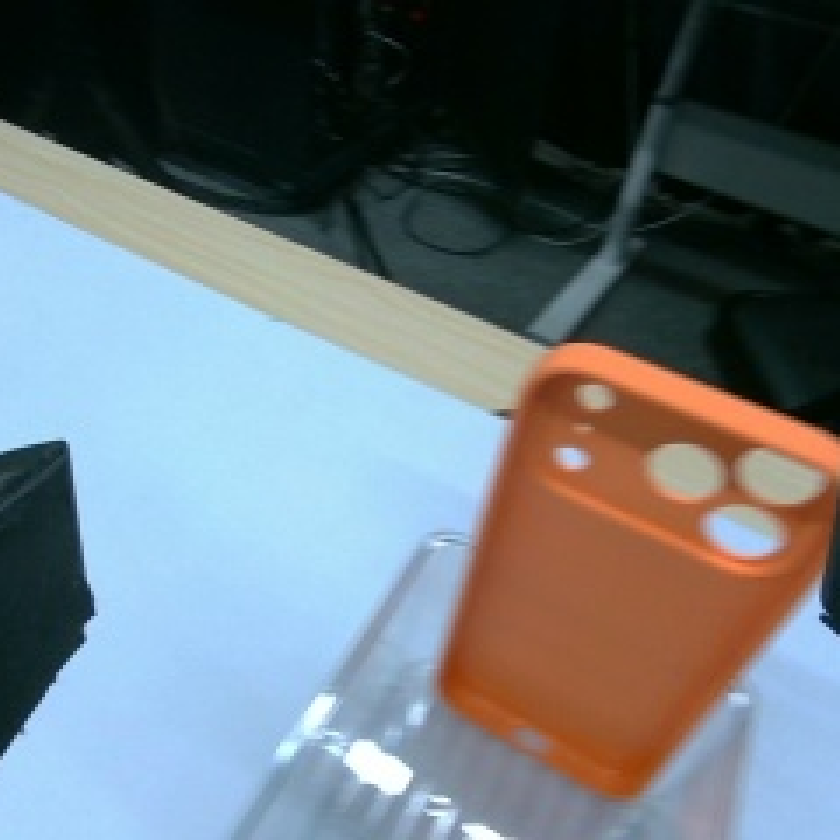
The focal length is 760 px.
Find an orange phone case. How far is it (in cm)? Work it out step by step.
Pixel: (656, 533)
Opposite edges: (485, 525), (770, 632)
Apparent size = √((770 − 485)² + (632 − 525)²) = 304 px
Real size ≈ 7.6 cm
Depth = focal length × real size / apparent size = 760 × 7.6 / 304 = 19.0 cm
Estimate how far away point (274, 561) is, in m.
0.307
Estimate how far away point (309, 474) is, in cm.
34.2
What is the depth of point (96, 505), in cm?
31.8
